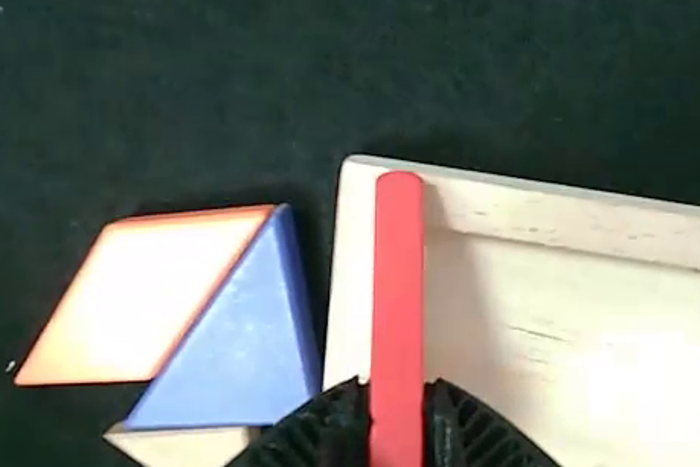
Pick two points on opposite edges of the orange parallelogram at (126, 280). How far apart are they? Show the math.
Physical span ≈ 2.6 cm
Endpoints: (89, 253), (190, 326)
Span in pixels = √((190 − 89)² + (326 − 253)²) = 125 px
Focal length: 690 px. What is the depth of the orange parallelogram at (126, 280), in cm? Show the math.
Distance = focal length × physical span / span in pixels = 690 × 2.6 / 125 = 14.4 cm
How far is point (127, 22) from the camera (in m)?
0.137
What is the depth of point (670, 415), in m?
0.150
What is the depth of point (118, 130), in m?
0.145
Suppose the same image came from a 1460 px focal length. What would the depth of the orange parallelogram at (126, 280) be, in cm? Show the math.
Distance = focal length × physical span / span in pixels = 1460 × 2.6 / 125 = 30.4 cm
